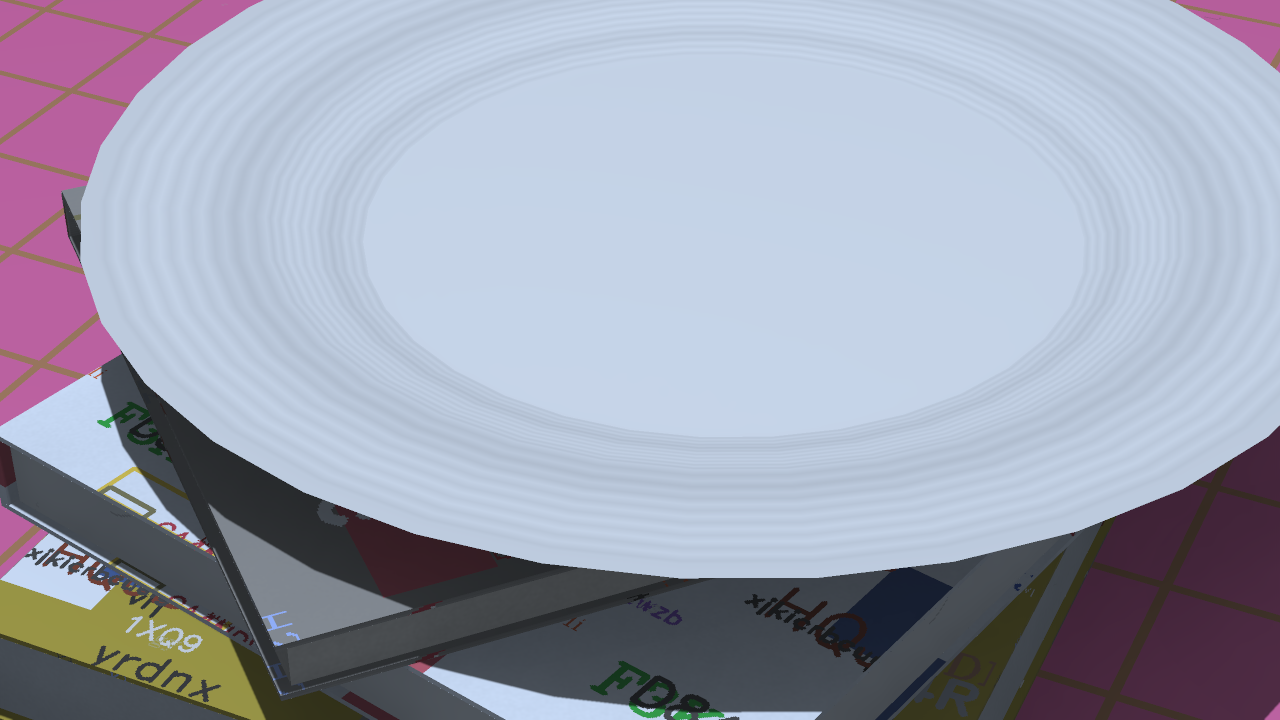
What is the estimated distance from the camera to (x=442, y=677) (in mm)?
356

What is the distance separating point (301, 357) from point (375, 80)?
0.305 feet

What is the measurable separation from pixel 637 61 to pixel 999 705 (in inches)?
6.00

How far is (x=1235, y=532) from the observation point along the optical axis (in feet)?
1.447

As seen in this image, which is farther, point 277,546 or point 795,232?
point 795,232

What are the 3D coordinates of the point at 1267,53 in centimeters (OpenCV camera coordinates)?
(14.9, -7.3, 59.0)

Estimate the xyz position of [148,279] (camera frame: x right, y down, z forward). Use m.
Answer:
(-0.079, -0.013, 0.399)

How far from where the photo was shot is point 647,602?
0.370 m

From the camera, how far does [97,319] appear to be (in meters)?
0.497

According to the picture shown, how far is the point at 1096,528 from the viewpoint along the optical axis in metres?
0.437

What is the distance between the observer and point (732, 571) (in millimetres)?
337

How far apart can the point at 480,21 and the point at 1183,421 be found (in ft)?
0.575

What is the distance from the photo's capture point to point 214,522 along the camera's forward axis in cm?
38.4

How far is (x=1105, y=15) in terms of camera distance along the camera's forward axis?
475mm

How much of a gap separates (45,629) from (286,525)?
0.161 feet

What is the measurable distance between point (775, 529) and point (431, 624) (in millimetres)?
52

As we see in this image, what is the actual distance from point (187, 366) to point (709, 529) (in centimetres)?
8.8

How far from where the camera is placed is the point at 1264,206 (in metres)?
0.419

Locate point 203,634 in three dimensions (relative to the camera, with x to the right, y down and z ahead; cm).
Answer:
(-6.8, 4.3, 38.8)

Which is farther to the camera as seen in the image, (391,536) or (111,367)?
(111,367)
